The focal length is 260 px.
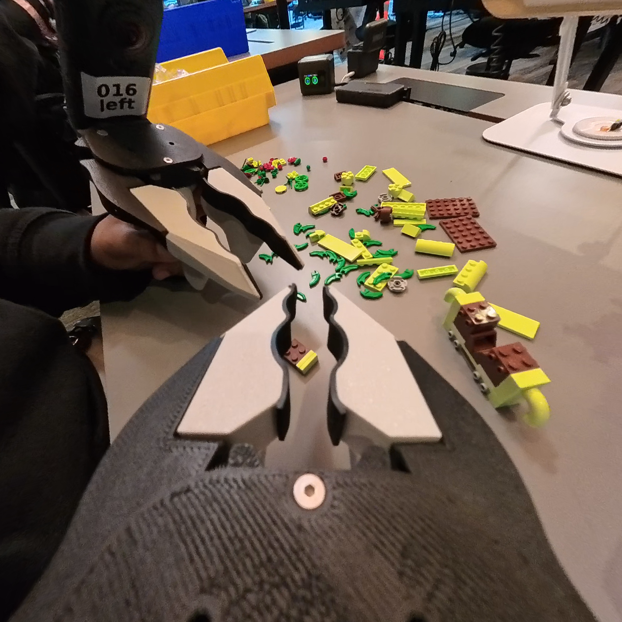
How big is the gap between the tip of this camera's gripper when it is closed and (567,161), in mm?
372

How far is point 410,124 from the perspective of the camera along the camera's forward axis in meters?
0.433

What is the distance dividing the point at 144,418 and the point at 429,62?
3.702m

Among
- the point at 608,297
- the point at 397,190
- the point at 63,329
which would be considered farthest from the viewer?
the point at 397,190

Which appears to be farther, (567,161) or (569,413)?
(567,161)

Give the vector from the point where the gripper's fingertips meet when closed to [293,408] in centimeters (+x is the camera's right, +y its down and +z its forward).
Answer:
(-1.2, 8.0, 2.2)

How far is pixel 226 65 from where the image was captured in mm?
430

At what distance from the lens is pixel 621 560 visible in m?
0.114

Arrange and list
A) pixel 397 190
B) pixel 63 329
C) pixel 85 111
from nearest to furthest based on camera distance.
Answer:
pixel 85 111 → pixel 63 329 → pixel 397 190

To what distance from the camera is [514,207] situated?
0.885ft

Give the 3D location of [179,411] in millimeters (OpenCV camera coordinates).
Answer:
(-35, 27, 69)

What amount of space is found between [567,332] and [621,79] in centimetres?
342.2

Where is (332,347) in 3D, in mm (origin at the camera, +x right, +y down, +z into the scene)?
(9, 16, 113)

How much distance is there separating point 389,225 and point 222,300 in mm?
189

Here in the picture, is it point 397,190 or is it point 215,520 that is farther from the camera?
point 397,190

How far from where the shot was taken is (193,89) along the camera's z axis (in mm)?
430

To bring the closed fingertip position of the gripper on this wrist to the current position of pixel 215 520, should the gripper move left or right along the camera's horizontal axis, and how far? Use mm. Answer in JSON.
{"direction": "left", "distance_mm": 17}

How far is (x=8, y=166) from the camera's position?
2.503 ft

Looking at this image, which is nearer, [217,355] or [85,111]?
[217,355]

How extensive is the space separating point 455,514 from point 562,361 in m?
0.184

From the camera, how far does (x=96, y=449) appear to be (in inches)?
7.12

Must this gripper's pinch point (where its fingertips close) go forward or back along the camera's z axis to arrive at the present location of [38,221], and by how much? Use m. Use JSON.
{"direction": "forward", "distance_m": 0.081}

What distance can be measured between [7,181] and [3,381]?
42.82 inches

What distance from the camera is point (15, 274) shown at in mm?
233

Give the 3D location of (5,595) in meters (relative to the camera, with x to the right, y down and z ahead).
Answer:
(-0.146, 0.136, 0.125)

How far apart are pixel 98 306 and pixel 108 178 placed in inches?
7.34

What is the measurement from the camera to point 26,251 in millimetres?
227
